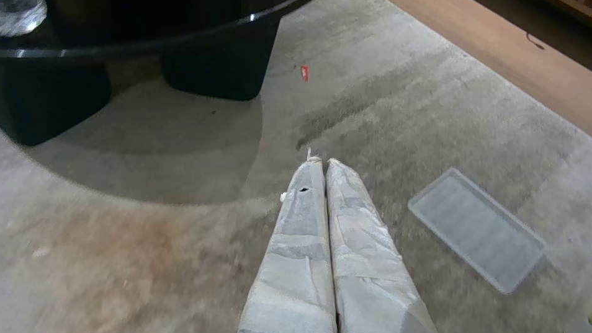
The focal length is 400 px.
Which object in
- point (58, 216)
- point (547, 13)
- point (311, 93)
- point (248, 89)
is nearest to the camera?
point (58, 216)

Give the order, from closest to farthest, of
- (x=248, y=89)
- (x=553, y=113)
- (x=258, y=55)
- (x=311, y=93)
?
(x=258, y=55)
(x=248, y=89)
(x=311, y=93)
(x=553, y=113)

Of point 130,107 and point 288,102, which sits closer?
point 130,107

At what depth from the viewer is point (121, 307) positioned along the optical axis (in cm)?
66.7

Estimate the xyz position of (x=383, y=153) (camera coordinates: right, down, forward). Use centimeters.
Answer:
(20.9, -2.9, 97.3)

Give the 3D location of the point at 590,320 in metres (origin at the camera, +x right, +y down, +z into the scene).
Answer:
(0.563, 0.296, 0.760)

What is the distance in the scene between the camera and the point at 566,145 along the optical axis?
1083 mm

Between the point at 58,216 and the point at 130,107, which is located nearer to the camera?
the point at 58,216

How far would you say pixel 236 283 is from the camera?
0.722 meters

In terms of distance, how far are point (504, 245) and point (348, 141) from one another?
41.2 centimetres

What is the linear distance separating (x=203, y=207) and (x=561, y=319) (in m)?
0.734

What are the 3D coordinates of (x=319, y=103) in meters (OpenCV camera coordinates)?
(0.058, -0.160, 1.054)

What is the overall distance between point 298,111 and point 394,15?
1.963 feet

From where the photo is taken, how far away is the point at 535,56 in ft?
4.404

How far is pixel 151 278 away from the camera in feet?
2.313

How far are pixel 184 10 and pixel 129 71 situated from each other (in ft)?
1.971

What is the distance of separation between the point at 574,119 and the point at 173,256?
1146 millimetres

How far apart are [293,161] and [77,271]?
48.5 centimetres

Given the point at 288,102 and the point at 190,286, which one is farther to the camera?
the point at 288,102

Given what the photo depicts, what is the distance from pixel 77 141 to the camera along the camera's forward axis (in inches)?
34.54

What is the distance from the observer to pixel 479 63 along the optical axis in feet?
4.166

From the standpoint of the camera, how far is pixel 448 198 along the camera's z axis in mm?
910

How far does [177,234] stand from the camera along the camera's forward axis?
767mm
